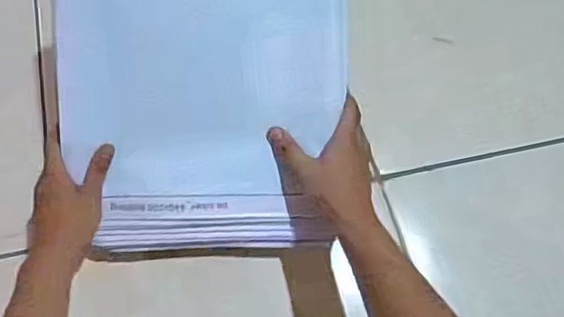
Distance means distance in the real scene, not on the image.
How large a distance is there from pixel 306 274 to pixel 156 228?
0.630ft

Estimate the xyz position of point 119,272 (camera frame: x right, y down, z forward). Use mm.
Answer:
(-184, 129, 581)

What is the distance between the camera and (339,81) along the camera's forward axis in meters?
0.57

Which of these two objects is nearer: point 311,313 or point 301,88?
point 301,88

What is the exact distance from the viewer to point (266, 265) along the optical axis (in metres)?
0.61

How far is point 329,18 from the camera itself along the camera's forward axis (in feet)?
1.81

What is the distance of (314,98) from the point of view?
1.848 feet

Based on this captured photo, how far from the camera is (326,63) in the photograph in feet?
1.83

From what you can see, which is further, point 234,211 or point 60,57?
point 234,211

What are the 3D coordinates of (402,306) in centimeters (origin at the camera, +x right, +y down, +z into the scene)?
(9.4, 11.8, 45.4)

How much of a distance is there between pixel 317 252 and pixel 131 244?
0.22 m

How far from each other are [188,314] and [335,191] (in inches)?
8.62

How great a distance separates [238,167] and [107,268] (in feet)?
0.61

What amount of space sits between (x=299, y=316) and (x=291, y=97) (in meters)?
0.26

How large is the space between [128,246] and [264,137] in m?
0.19

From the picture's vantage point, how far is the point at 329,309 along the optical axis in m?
0.62

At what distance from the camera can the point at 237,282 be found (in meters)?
0.61

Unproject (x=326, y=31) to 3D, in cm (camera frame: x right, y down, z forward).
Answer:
(4.6, -13.5, 55.3)

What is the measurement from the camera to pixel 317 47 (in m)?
0.55

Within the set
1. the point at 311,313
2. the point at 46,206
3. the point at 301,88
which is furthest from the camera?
the point at 311,313

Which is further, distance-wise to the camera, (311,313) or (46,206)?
(311,313)

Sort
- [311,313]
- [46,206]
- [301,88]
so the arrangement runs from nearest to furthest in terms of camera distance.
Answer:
[46,206]
[301,88]
[311,313]

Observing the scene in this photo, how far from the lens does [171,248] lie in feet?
1.92
